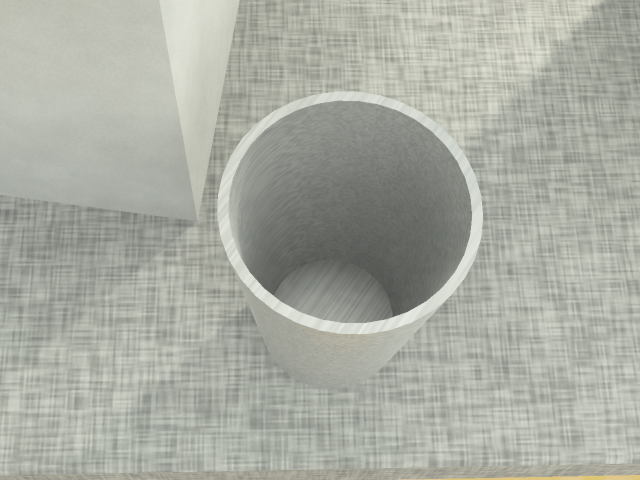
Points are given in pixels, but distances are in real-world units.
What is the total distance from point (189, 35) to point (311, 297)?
0.357ft

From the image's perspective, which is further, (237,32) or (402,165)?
(237,32)

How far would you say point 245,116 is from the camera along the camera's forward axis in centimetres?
39.3

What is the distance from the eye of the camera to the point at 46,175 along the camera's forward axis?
1.161 ft

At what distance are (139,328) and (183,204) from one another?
0.156ft

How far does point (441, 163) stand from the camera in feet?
0.94

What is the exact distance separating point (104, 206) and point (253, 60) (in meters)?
0.09

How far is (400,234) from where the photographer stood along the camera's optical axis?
1.082ft

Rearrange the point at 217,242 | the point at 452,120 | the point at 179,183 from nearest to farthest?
the point at 179,183
the point at 217,242
the point at 452,120

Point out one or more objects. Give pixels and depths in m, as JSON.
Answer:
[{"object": "cup", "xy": [347, 230], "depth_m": 0.347}]

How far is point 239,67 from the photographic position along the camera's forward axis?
40.2 centimetres

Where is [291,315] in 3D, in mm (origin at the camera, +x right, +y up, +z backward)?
(-7, -20, -257)

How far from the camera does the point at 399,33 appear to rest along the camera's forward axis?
0.41 m

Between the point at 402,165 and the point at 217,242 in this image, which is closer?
the point at 402,165

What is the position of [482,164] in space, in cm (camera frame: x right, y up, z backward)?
(6.4, 3.0, -39.0)

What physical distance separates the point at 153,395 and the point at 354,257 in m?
0.09

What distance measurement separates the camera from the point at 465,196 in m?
0.28

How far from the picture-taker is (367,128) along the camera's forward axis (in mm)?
293
